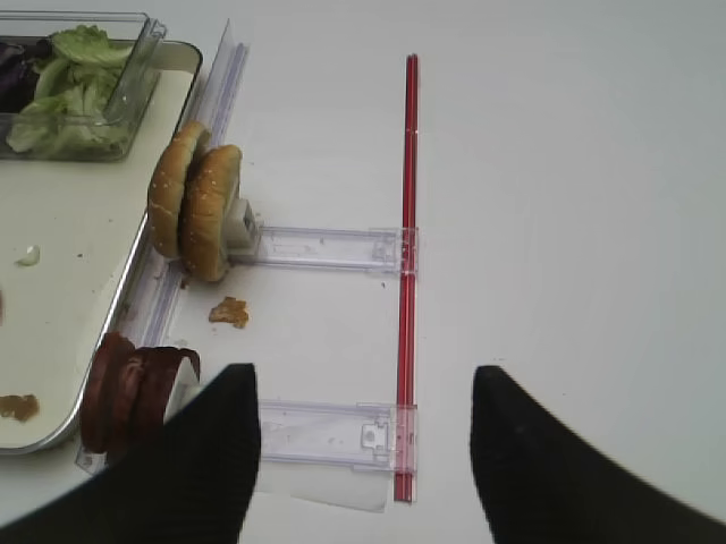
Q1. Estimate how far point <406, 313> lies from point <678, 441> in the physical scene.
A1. approximately 176 mm

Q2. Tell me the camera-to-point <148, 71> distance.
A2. approximately 481 mm

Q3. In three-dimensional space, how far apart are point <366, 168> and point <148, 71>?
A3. approximately 211 mm

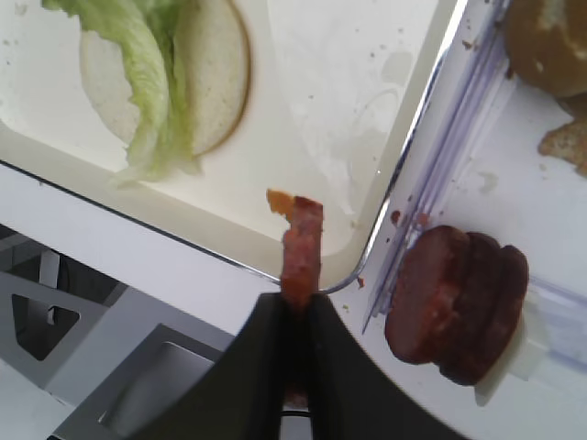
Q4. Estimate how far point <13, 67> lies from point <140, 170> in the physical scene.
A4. approximately 106 mm

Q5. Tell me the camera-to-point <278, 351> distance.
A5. approximately 90 mm

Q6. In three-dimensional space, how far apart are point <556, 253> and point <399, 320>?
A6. approximately 78 mm

